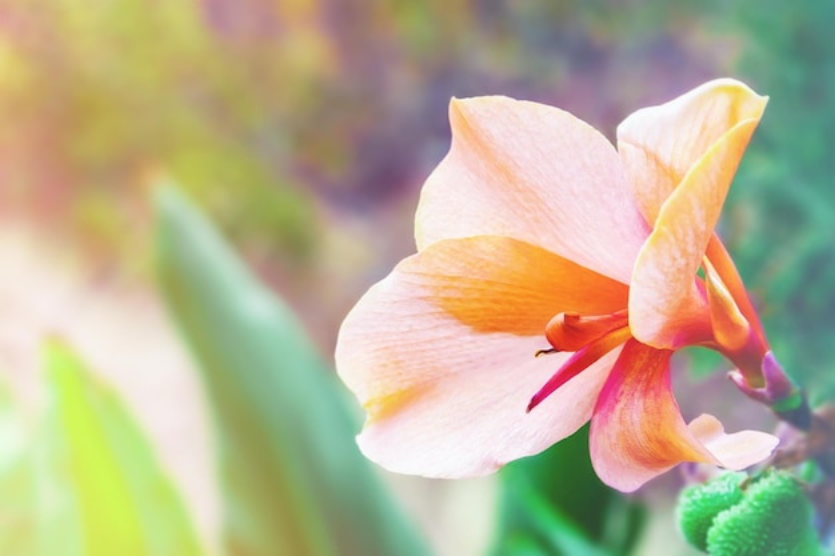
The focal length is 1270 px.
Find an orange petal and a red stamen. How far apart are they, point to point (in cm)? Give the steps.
Orange petal: at (451, 386), depth: about 24.5 cm
Red stamen: at (580, 363), depth: about 22.9 cm
Difference in the image plane: about 2.4 cm
Depth difference = 24.5 - 22.9 = 1.6 cm
Straight-line distance = sqrt(difference in the image plane^2 + depth difference^2) = sqrt(2.4^2 + 1.6^2) = 2.9 cm
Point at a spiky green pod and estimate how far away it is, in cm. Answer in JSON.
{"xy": [707, 506], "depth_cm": 24.9}
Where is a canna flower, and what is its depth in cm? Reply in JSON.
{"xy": [560, 292], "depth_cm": 23.8}
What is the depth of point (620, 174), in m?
0.238
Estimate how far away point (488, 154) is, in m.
0.248
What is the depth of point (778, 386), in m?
0.237
